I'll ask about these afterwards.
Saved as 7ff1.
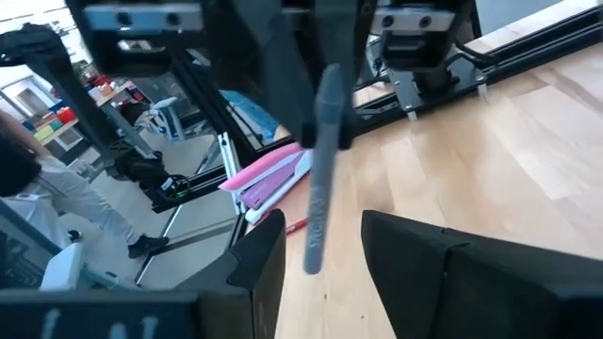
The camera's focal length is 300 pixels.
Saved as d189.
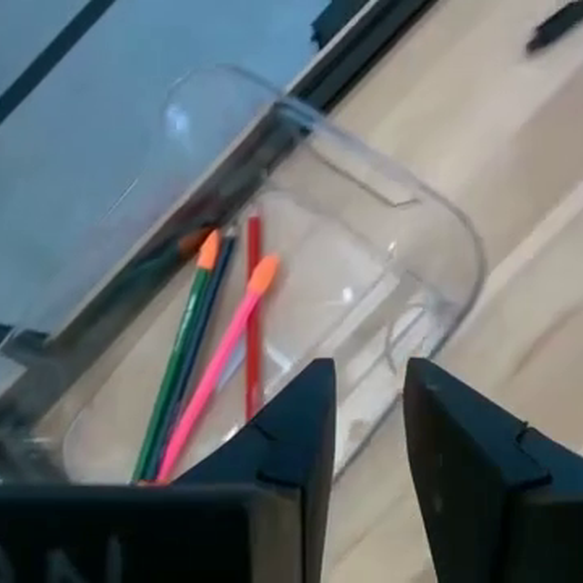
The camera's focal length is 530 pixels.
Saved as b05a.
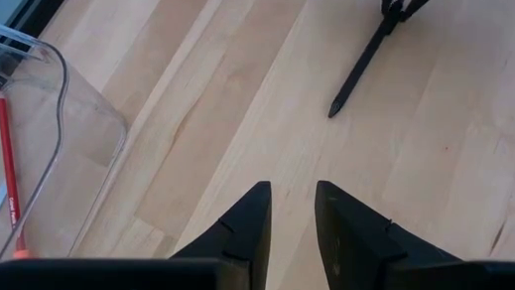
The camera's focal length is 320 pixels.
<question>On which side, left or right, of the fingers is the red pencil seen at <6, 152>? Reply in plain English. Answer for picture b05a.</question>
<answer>Left, I think.</answer>
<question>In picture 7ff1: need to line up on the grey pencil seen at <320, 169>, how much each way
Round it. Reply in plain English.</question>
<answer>I'd say 0 cm to the left and 2 cm up.</answer>
